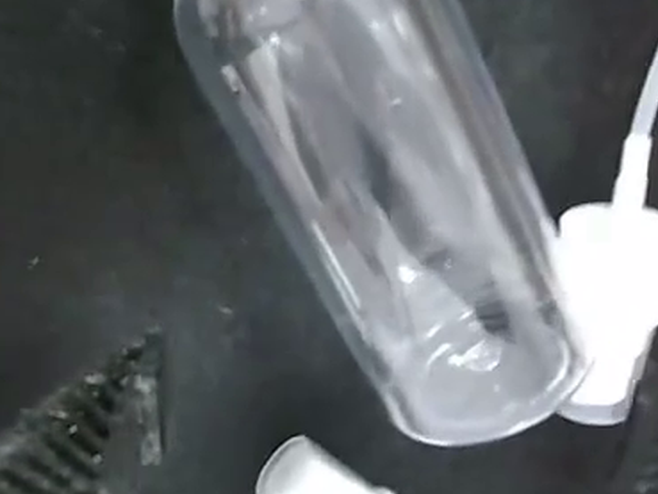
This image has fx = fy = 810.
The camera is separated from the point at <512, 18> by 6.2 in.
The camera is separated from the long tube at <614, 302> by 6.4 in.
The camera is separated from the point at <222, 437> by 7.2 in.
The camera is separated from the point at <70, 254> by 6.4 in.
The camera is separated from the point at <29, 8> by 5.7 in.
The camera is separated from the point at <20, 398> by 6.8 in.
